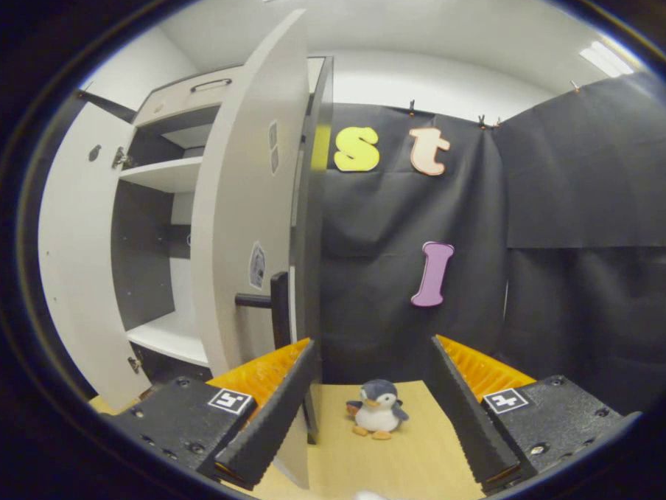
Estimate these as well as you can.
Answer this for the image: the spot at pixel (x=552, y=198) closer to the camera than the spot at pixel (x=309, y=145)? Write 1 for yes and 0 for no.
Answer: 0
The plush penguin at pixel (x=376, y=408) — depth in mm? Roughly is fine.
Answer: 519
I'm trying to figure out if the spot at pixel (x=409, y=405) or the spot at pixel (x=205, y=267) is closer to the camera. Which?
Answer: spot at pixel (x=205, y=267)
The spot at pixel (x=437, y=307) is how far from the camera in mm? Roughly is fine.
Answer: 859
